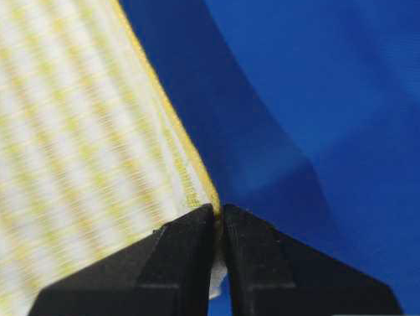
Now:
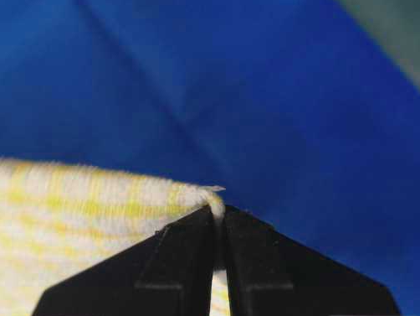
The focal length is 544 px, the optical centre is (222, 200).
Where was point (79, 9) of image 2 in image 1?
out of view
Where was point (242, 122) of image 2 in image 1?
out of view
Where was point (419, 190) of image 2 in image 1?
out of view
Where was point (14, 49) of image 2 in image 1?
out of view
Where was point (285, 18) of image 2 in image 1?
out of view
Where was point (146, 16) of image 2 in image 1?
out of view
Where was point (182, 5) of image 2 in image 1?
out of view
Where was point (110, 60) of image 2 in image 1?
out of view
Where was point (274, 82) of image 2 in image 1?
out of view
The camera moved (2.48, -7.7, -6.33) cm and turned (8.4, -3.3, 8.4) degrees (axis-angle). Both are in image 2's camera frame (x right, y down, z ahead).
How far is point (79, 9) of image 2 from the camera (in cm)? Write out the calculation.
In image 1: out of view, so can't triangulate
Depth ≈ 37.5 cm
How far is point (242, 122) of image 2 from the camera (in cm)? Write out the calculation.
In image 1: out of view, so can't triangulate
Depth ≈ 32.8 cm
